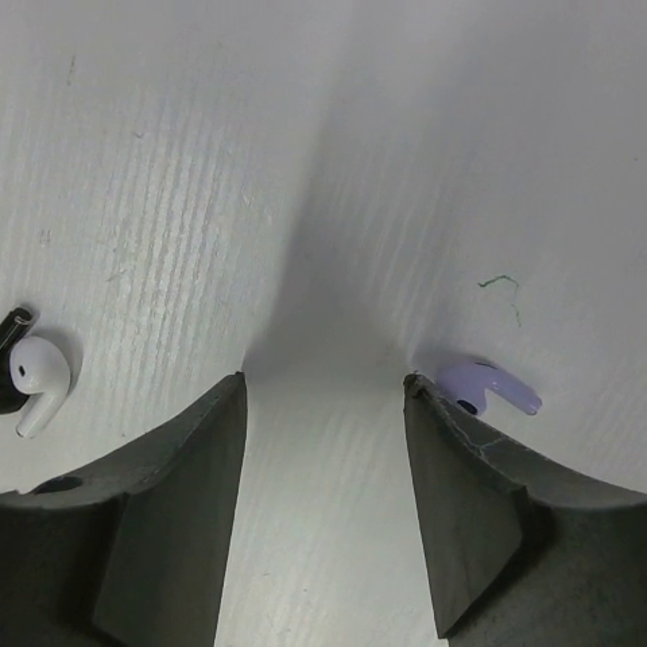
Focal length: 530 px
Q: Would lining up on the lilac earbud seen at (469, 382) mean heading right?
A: yep
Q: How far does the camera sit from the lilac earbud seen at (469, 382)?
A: around 15.3 cm
